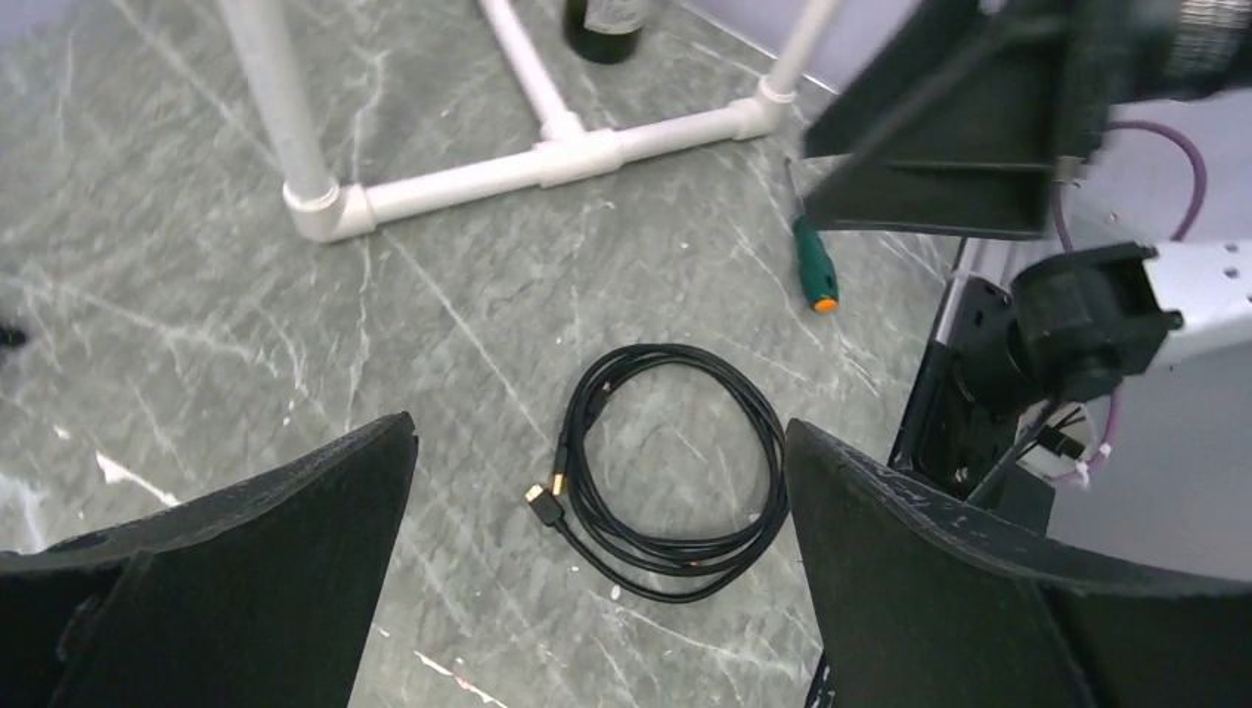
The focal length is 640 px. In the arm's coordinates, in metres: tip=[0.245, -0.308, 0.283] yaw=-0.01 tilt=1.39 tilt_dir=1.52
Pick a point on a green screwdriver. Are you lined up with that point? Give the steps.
Green screwdriver: at (820, 280)
Where the gripper would land if lowered vertically: (526, 593)
Gap right in the image ≈ 0.205 m
Gap up in the image ≈ 0.230 m
Image right, in the arm's axes = (cos(yaw), sin(yaw)) = (cos(-0.01), sin(-0.01)) = (1.000, -0.010)
Image up, in the arm's axes = (-sin(yaw), cos(yaw)) = (0.010, 1.000)
Move = gap right × image right + gap up × image up = 0.205 × (1.000, -0.010) + 0.230 × (0.010, 1.000) = (0.207, 0.228) m
Goal = tip + move = (0.245, -0.308) + (0.207, 0.228) = (0.452, -0.080) m
Distance to move = √(0.207² + 0.228²) = 0.308 m
Lined up (within 0.02 m)? 0.308 ≥ 0.02, so no
